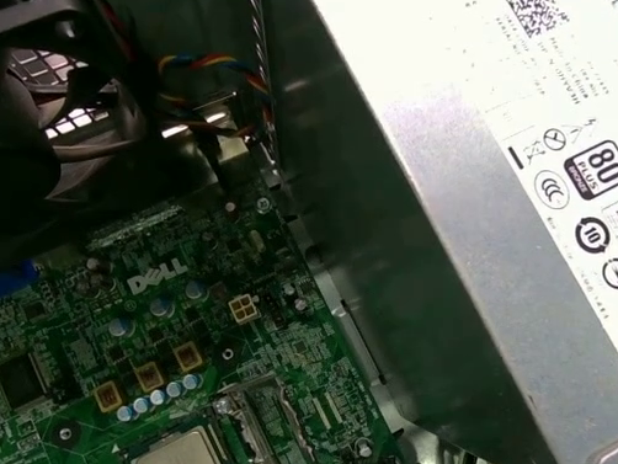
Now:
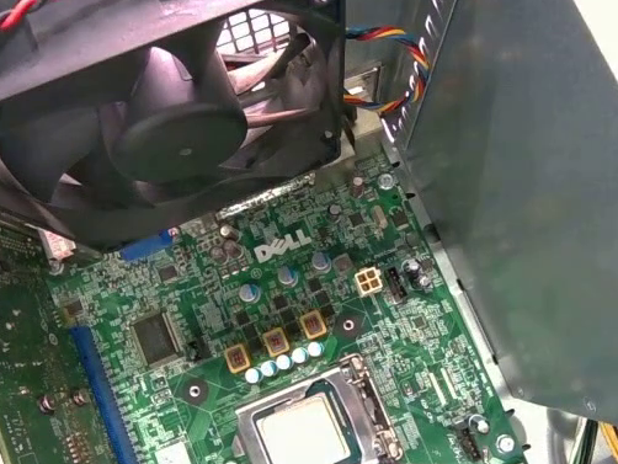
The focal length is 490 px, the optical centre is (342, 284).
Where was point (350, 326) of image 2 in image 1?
[229, 355]
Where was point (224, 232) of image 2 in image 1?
[90, 265]
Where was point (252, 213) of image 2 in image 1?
[125, 243]
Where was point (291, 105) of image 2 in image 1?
[124, 136]
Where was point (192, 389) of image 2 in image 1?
[63, 432]
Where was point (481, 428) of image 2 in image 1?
[363, 453]
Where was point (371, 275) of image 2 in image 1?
[245, 302]
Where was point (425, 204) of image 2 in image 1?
[307, 226]
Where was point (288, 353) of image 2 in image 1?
[163, 388]
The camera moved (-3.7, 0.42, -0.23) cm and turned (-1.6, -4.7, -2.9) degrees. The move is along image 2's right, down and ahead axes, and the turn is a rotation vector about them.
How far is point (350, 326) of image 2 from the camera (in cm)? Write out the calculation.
Match in image 1: (229, 355)
Lens distortion: small
With the camera's turn undone = (229, 355) rotated by (1.6, 4.7, 2.9) degrees = (268, 335)
Shift in x = 268 − 350 = -82 px
Pixels from centre = 268 − 342 = -74 px
Depth = (focal length × move right − pixels from centre × move ahead) / shift = (490 × (-3.7) − (-74) × (-0.23)) / (-82) = (-1813 − 17.02) / (-82) = -1830.02 / (-82) = 22.3 cm
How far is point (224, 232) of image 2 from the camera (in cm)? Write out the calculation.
Match in image 1: (90, 265)
Lens distortion: small
With the camera's turn undone = (90, 265) rotated by (1.6, 4.7, 2.9) degrees = (140, 241)
Shift in x = 140 − 224 = -84 px
Pixels from centre = 140 − 342 = -202 px
Depth = (focal length × move right − pixels from centre × move ahead) / shift = (490 × (-3.7) − (-202) × (-0.23)) / (-84) = (-1813 − 46.46) / (-84) = -1859.46 / (-84) = 22.1 cm
